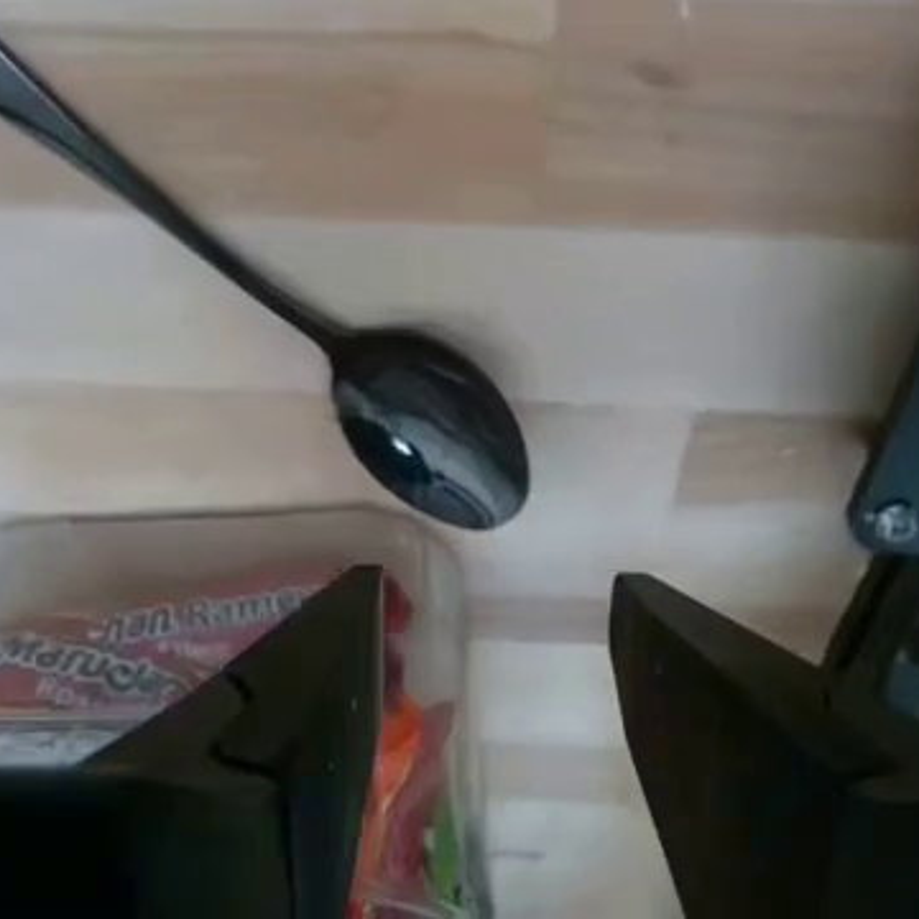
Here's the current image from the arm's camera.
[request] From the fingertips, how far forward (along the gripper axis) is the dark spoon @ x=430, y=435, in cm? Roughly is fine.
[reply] The forward distance from the fingertips along the gripper's pointing direction to the dark spoon @ x=430, y=435 is 8 cm.
